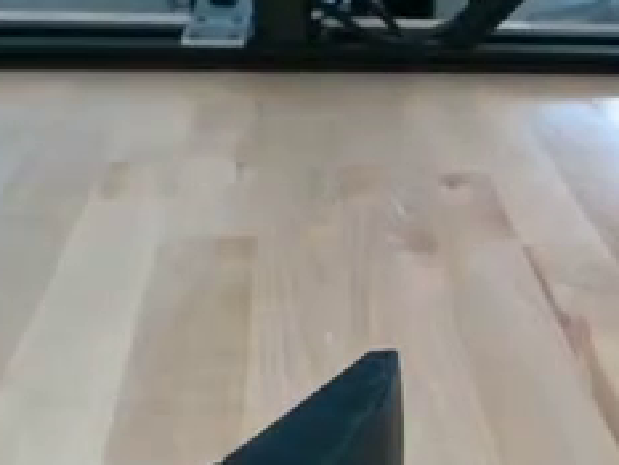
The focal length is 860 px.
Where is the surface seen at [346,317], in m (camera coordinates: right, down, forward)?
(0.018, 0.039, 0.399)

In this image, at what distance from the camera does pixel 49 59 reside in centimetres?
71.9

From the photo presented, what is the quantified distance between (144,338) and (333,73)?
37.7 centimetres

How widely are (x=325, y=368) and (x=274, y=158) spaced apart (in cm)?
22.3

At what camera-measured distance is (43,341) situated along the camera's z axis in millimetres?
391

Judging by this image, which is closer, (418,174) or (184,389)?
(184,389)

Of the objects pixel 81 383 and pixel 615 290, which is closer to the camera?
pixel 81 383

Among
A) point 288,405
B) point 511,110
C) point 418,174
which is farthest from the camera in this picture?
point 511,110

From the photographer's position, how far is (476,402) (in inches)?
13.49

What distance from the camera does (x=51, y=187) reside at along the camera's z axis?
20.81 inches

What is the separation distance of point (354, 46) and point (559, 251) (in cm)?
32.7

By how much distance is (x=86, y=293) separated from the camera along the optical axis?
16.71 inches

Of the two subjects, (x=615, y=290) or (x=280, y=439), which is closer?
(x=280, y=439)

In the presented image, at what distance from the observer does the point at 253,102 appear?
0.653 metres

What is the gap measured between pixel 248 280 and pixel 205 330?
44mm

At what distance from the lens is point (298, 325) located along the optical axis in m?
0.396

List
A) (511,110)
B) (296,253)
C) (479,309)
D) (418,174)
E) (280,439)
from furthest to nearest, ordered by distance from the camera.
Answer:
(511,110) → (418,174) → (296,253) → (479,309) → (280,439)

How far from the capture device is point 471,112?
24.90 inches

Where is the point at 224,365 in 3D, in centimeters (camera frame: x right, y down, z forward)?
(-3.3, 5.5, 37.2)

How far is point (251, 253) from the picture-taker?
454 mm

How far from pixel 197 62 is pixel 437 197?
0.290m

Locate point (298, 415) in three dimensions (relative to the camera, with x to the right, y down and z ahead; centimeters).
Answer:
(-0.1, 1.8, 8.7)

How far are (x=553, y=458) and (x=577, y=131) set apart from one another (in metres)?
0.344
